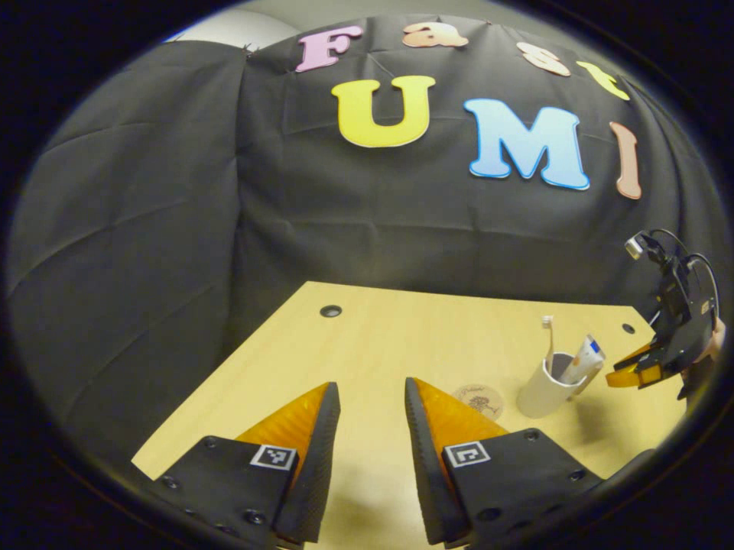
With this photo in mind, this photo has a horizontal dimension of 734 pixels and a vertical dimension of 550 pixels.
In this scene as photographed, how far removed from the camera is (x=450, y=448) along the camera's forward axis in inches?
2.31

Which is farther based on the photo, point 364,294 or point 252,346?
point 364,294

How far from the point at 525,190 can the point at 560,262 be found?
30.1cm

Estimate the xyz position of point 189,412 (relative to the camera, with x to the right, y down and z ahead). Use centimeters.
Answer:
(-33.7, 29.0, 29.6)

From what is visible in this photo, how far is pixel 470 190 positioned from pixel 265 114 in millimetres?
888

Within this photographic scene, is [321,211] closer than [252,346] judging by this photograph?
No

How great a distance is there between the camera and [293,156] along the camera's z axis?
30.93 inches

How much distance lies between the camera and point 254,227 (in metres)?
0.915

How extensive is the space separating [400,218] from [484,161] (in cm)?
35.6

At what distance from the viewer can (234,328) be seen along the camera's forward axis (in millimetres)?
1031

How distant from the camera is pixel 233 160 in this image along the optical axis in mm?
854

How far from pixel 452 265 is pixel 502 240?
0.196 metres

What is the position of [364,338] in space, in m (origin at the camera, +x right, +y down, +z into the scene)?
(-0.007, 0.173, 0.564)

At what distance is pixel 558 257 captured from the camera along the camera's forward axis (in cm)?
64.6

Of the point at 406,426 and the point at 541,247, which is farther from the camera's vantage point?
the point at 541,247

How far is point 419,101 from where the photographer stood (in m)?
0.608

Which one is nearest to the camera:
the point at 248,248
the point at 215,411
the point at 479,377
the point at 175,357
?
the point at 215,411

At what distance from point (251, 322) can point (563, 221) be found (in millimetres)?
1383

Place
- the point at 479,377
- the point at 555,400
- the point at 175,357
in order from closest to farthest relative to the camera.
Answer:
the point at 555,400 < the point at 479,377 < the point at 175,357

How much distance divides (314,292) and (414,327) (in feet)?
1.184

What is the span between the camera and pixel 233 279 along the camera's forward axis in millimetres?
1025

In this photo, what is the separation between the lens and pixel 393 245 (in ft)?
2.610

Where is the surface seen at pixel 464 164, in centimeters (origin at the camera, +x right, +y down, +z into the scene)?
(30.5, -39.8, 65.5)
